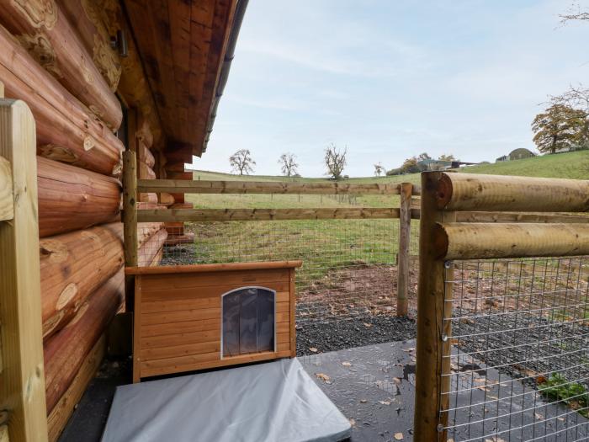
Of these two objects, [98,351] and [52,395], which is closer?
[52,395]

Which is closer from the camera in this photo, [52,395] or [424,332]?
[424,332]

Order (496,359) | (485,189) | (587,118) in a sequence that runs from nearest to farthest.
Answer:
(485,189)
(496,359)
(587,118)

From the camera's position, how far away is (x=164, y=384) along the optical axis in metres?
2.56

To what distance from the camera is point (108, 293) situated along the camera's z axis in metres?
3.14

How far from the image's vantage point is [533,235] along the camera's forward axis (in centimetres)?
135

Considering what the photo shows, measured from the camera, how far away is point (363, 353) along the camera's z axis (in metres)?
3.35

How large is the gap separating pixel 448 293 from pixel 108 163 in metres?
2.94

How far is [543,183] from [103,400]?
3187 millimetres

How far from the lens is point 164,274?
2703mm

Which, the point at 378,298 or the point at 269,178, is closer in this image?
the point at 378,298

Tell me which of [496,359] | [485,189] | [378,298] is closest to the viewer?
[485,189]

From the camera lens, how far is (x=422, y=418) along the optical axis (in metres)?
1.33

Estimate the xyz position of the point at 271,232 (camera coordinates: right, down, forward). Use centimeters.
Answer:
(-65, 33, 874)

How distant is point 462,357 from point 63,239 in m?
3.76

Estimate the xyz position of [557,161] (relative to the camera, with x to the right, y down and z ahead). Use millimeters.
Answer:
(22398, -5089, 26391)

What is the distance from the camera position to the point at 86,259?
2.19 meters

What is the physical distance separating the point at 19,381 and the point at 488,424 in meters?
2.88

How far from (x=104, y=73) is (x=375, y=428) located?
12.4 ft

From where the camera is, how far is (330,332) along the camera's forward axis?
386 centimetres

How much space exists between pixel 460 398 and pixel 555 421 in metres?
0.63

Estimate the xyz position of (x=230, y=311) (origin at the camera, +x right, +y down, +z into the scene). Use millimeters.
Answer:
(-598, 848, 2918)

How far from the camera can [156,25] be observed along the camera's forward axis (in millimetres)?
2912
